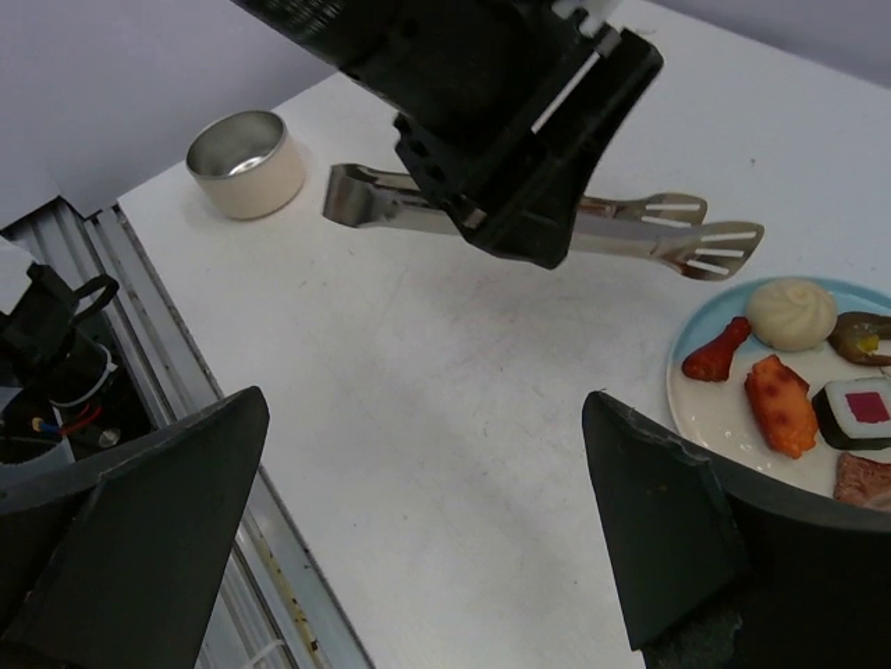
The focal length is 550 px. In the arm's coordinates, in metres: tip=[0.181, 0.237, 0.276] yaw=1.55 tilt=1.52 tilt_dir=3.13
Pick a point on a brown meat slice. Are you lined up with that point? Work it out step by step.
Brown meat slice: pixel (861, 480)
Spot straight below the gripper: (507, 597)
Offset right in the image ≈ 0.228 m
Offset up in the image ≈ 0.057 m
Image right, in the arm's axes = (cos(yaw), sin(yaw)) = (cos(1.55), sin(1.55)) = (0.021, 1.000)
Image up, in the arm's axes = (-sin(yaw), cos(yaw)) = (-1.000, 0.021)
Move = offset right · image right + offset up · image up = 0.228 · (0.021, 1.000) + 0.057 · (-1.000, 0.021) = (-0.052, 0.229) m
Target = tip + move = (0.181, 0.237) + (-0.052, 0.229) = (0.129, 0.466) m
Distance to move = √((-0.052)² + 0.229²) = 0.235 m
Lined up (within 0.02 m)? 0.235 ≥ 0.02, so no
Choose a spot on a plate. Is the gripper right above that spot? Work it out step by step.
Plate: pixel (710, 411)
Spot straight below the gripper: (507, 597)
Offset right in the image ≈ 0.156 m
Offset up in the image ≈ 0.119 m
Image right, in the arm's axes = (cos(yaw), sin(yaw)) = (cos(1.55), sin(1.55)) = (0.021, 1.000)
Image up, in the arm's axes = (-sin(yaw), cos(yaw)) = (-1.000, 0.021)
Move = offset right · image right + offset up · image up = 0.156 · (0.021, 1.000) + 0.119 · (-1.000, 0.021) = (-0.116, 0.158) m
Target = tip + move = (0.181, 0.237) + (-0.116, 0.158) = (0.065, 0.395) m
Distance to move = √((-0.116)² + 0.158²) = 0.196 m
Lined up (within 0.02 m)? 0.196 ≥ 0.02, so no
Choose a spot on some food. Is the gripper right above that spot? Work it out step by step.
Food: pixel (790, 312)
Spot straight below the gripper: (507, 597)
Offset right in the image ≈ 0.217 m
Offset up in the image ≈ 0.174 m
Image right, in the arm's axes = (cos(yaw), sin(yaw)) = (cos(1.55), sin(1.55)) = (0.021, 1.000)
Image up, in the arm's axes = (-sin(yaw), cos(yaw)) = (-1.000, 0.021)
Move = offset right · image right + offset up · image up = 0.217 · (0.021, 1.000) + 0.174 · (-1.000, 0.021) = (-0.169, 0.221) m
Target = tip + move = (0.181, 0.237) + (-0.169, 0.221) = (0.012, 0.458) m
Distance to move = √((-0.169)² + 0.221²) = 0.278 m
Lined up (within 0.02 m)? 0.278 ≥ 0.02, so no
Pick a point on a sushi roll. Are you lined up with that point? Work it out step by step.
Sushi roll: pixel (852, 410)
Spot straight below the gripper: (507, 597)
Offset right in the image ≈ 0.231 m
Offset up in the image ≈ 0.097 m
Image right, in the arm's axes = (cos(yaw), sin(yaw)) = (cos(1.55), sin(1.55)) = (0.021, 1.000)
Image up, in the arm's axes = (-sin(yaw), cos(yaw)) = (-1.000, 0.021)
Move = offset right · image right + offset up · image up = 0.231 · (0.021, 1.000) + 0.097 · (-1.000, 0.021) = (-0.092, 0.233) m
Target = tip + move = (0.181, 0.237) + (-0.092, 0.233) = (0.089, 0.470) m
Distance to move = √((-0.092)² + 0.233²) = 0.251 m
Lined up (within 0.02 m)? 0.251 ≥ 0.02, so no
